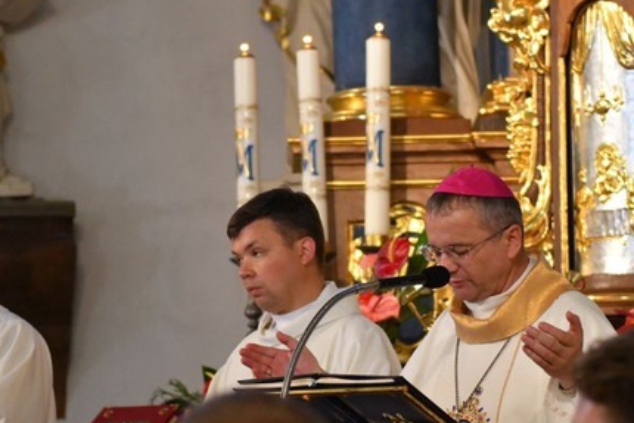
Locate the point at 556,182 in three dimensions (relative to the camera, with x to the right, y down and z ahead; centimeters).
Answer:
(86, -11, 1168)

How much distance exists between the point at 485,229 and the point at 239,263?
1106mm

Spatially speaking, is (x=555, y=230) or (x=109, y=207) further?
(x=109, y=207)

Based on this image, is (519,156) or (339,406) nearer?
(339,406)

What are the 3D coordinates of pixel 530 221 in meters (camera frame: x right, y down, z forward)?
(0.78, 0.04, 11.81)

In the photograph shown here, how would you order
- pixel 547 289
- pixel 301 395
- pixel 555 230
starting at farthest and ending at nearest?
pixel 555 230 > pixel 547 289 > pixel 301 395

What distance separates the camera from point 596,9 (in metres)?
11.5

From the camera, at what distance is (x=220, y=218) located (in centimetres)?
1863

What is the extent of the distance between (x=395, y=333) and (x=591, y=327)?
11.0 ft

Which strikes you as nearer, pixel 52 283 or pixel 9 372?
pixel 9 372

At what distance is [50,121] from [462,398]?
9.70 metres

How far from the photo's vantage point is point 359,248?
40.1 feet

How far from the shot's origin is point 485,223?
904 centimetres

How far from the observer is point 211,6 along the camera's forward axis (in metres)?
18.9

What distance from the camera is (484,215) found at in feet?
29.7

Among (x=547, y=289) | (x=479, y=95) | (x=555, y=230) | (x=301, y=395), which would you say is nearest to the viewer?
(x=301, y=395)

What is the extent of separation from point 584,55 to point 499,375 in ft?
8.70

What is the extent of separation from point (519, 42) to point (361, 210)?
2096 mm

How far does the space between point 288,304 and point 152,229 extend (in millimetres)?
8838

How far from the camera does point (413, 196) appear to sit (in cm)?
1386

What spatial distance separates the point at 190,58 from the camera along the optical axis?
18893 mm

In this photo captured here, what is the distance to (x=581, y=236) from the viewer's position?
1148 centimetres

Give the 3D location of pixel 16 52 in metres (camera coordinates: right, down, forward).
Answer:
(-1.73, -0.92, 18.73)
